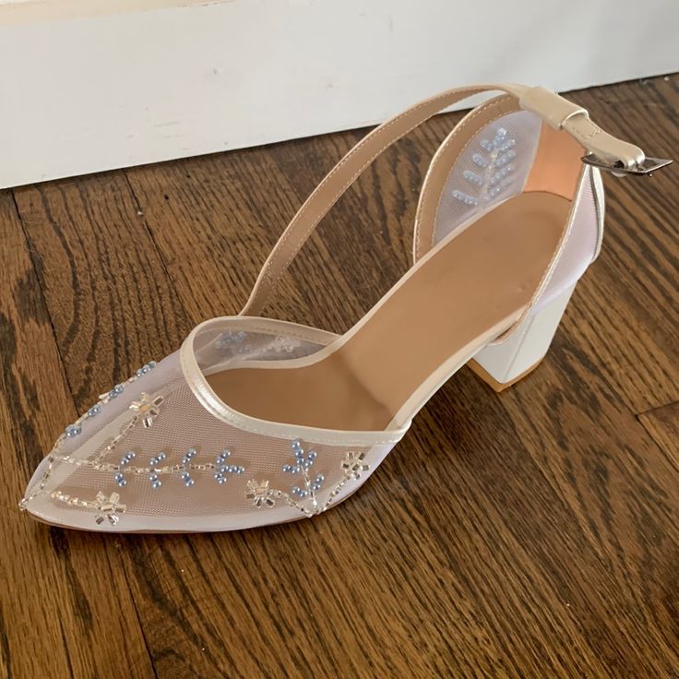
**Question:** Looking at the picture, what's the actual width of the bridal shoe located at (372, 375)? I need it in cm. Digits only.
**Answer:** 8.0

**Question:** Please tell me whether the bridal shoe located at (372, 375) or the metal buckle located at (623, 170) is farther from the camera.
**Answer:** bridal shoe

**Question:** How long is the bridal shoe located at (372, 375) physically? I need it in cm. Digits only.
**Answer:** 23.4

